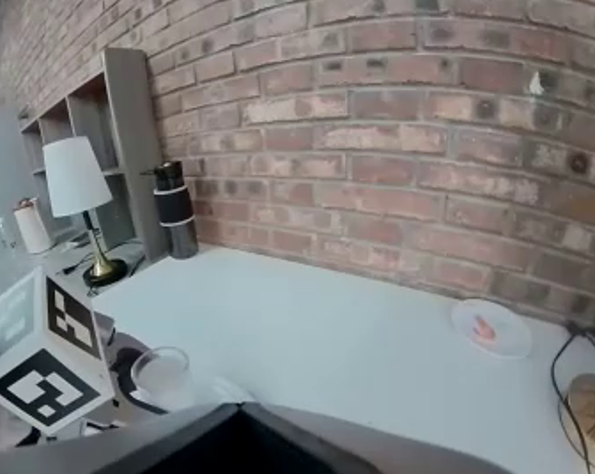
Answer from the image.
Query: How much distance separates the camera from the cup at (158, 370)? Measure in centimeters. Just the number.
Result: 21.0
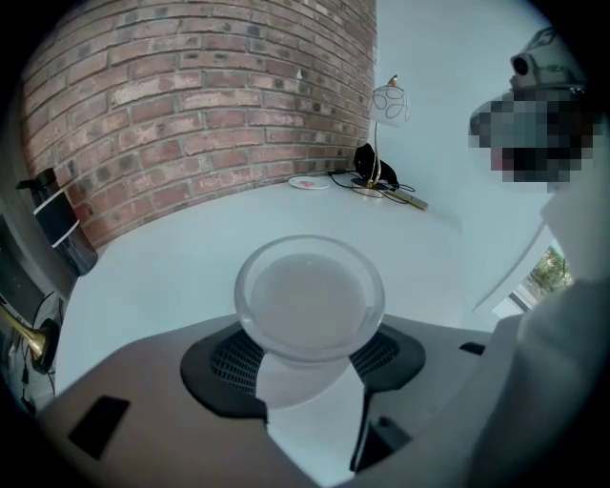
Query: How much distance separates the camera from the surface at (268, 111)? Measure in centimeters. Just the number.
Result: 34.8
